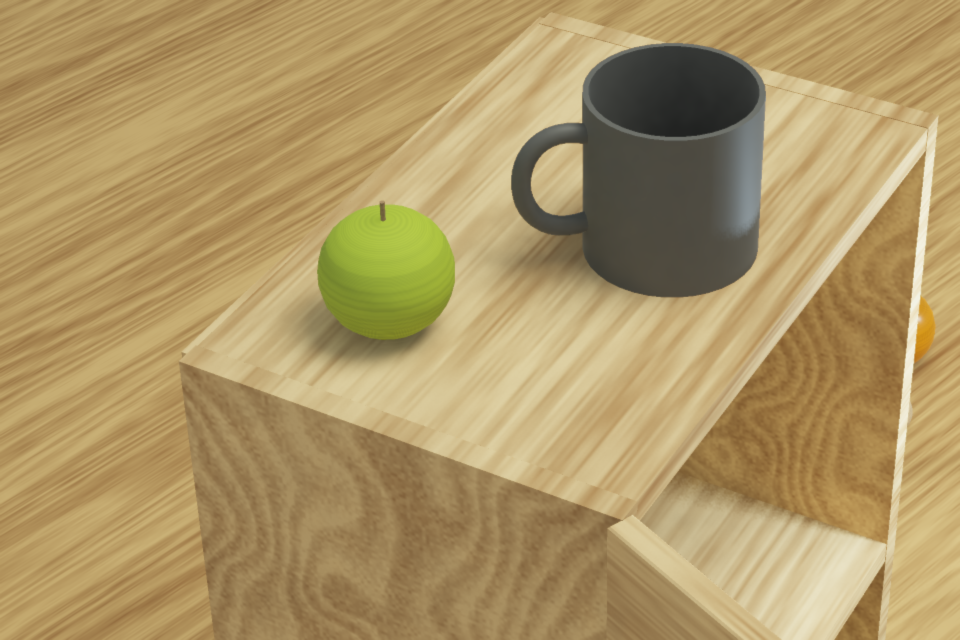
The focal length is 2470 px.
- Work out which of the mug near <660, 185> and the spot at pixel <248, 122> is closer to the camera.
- the mug near <660, 185>
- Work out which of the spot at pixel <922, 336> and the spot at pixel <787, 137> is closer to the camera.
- the spot at pixel <787, 137>
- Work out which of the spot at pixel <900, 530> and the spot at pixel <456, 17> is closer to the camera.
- the spot at pixel <900, 530>
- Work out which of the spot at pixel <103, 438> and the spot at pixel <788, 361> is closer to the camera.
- the spot at pixel <788, 361>
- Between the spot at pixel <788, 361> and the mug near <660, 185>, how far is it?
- 32cm
